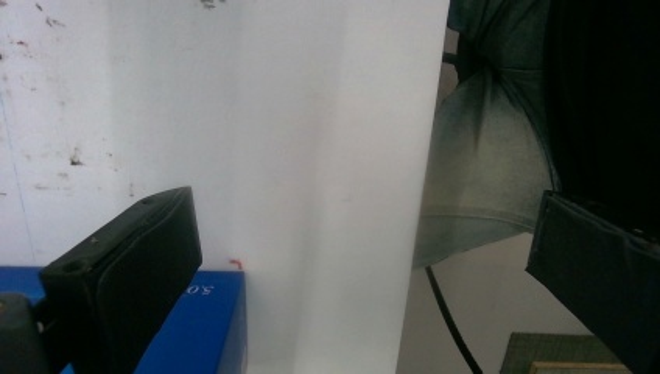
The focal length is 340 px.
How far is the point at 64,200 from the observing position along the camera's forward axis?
0.800 feet

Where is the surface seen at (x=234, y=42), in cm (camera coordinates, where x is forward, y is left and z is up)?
(22.7, 6.5, 9.7)

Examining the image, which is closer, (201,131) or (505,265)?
(201,131)

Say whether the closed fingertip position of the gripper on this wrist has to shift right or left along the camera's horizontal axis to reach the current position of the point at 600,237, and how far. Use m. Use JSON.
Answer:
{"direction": "right", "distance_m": 0.046}

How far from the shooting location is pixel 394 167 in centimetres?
26.2

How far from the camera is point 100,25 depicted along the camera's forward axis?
216 millimetres

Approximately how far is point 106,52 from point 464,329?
1211 mm

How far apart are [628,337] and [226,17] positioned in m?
0.246

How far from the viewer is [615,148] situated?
0.310 meters

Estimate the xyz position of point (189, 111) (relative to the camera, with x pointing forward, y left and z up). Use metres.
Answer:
(0.236, 0.099, 0.053)

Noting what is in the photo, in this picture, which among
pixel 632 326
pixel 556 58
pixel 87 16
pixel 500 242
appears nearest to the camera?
pixel 632 326

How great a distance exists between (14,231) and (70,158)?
0.239 ft

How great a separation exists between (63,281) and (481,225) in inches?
15.83

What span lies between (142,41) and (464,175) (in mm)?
330

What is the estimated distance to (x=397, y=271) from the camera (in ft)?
0.942

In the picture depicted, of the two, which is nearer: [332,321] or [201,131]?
[201,131]

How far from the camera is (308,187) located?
260 millimetres

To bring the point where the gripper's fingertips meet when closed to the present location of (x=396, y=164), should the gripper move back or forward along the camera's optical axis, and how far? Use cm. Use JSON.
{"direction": "forward", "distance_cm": 14.8}

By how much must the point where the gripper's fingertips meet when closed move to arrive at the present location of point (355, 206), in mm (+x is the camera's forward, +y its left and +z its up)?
(154, -10, -8)

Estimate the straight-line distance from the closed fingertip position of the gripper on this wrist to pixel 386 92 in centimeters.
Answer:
15.6

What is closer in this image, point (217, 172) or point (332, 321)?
point (217, 172)

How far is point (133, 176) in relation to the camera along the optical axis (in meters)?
0.244

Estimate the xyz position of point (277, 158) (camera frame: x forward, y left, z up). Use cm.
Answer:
(25.1, 3.9, 2.2)

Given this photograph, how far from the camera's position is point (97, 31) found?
0.712 feet

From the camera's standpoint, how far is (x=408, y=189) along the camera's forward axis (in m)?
0.268

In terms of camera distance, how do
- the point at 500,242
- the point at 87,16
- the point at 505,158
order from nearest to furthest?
the point at 87,16 < the point at 505,158 < the point at 500,242

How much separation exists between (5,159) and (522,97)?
47.7 centimetres
